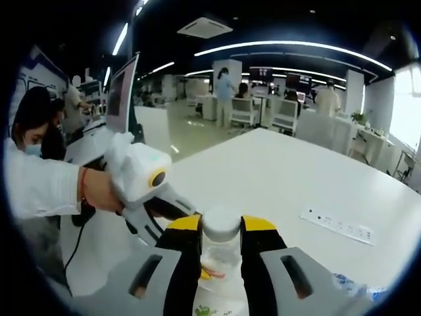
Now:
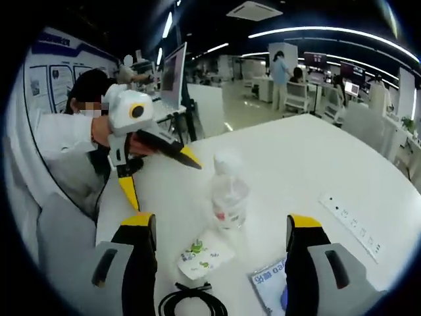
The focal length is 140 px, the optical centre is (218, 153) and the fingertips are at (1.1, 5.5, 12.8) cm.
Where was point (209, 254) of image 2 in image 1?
[222, 313]
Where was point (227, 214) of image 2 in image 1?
[227, 273]
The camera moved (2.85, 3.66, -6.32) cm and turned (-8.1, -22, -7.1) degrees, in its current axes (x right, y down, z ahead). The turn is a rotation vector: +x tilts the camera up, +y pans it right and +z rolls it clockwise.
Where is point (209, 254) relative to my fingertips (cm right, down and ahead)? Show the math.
Same point in image 1: (222, 313)
Lens distortion: too large to triangulate
Estimated depth ≈ 16.4 cm
Right of the camera ≈ -1.2 cm
Down from the camera ≈ 14.7 cm
From the fingertips = (right, down, depth) − fingertips = (-1.2, 14.7, 16.4) − (1.1, 5.5, 12.8) = (-2.3, 9.2, 3.6) cm
Between the fingers? no
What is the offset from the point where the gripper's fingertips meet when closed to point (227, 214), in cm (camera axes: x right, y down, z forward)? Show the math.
Same point in image 1: (227, 273)
Lens distortion: large, but it has little effect on this depth
Without the rotation = (227, 273) rotated by (8.1, 22, 7.1) degrees = (267, 253)
Shift in x = 267 − 227 = 40 px
Pixels from centre = 267 − 218 = 49 px
Depth = (focal length × move right − pixels from centre × move ahead) / shift = (140 × 2.85 − 49 × (-6.32)) / 40 = (399 − (-309.68)) / 40 = 708.68 / 40 = 17.7 cm
Right of the camera ≈ 1.2 cm
Down from the camera ≈ 8.3 cm
From the fingertips = (right, down, depth) − fingertips = (1.2, 8.3, 17.7) − (1.1, 5.5, 12.8) = (0.1, 2.8, 4.9) cm
Between the fingers? no
